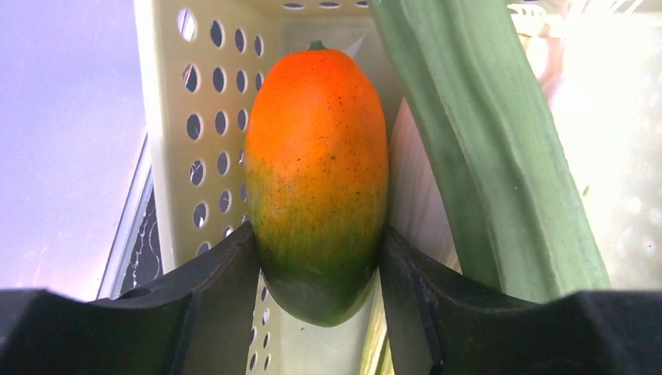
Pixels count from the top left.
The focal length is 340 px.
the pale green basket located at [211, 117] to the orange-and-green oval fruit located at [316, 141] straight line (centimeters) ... 4.0
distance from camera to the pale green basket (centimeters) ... 11.8
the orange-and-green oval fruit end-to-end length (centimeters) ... 10.5
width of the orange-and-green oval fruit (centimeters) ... 5.1
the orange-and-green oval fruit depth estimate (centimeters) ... 10.6
